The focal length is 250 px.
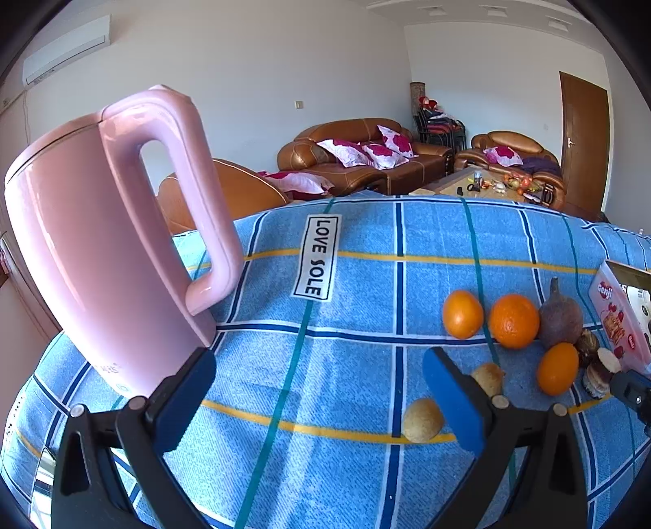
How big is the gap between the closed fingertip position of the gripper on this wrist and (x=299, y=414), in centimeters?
5.5

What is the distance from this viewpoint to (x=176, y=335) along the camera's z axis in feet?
0.548

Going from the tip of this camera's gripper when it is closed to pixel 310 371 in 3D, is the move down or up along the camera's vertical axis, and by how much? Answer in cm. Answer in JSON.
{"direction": "down", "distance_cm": 3.1}

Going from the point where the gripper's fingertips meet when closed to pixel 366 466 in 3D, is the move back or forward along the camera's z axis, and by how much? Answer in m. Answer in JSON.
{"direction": "back", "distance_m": 0.022}

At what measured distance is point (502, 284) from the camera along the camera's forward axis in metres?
0.188

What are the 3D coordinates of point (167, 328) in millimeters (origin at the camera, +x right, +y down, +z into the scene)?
(-113, 37, 159)

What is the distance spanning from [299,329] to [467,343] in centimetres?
13.5

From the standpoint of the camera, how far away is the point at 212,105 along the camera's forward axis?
1550 millimetres

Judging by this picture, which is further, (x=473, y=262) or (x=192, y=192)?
(x=473, y=262)

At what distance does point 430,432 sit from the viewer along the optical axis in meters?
0.108

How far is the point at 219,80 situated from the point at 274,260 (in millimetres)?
2191

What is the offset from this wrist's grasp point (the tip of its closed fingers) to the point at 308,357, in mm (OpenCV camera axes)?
(-7, 24, 48)

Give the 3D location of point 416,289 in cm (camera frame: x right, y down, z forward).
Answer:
(8.6, 1.0, 20.5)

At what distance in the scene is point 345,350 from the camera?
0.578 feet

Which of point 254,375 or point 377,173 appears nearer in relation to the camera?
point 254,375

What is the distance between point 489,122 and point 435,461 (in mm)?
4211

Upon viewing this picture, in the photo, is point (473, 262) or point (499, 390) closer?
point (499, 390)

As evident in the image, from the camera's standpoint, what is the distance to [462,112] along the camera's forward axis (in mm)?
2724

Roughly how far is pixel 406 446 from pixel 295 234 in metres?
0.210

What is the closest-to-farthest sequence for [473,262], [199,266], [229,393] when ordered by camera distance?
[229,393] → [473,262] → [199,266]

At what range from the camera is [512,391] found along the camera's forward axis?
122mm

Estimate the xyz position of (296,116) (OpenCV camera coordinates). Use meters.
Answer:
(-0.214, -1.608, 2.095)

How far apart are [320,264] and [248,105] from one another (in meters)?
2.233

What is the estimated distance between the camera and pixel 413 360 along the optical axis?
0.536 feet

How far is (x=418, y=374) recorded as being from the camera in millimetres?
154

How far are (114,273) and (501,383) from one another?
0.256m

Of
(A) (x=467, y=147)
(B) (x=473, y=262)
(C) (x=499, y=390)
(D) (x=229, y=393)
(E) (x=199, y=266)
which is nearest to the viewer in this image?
(C) (x=499, y=390)
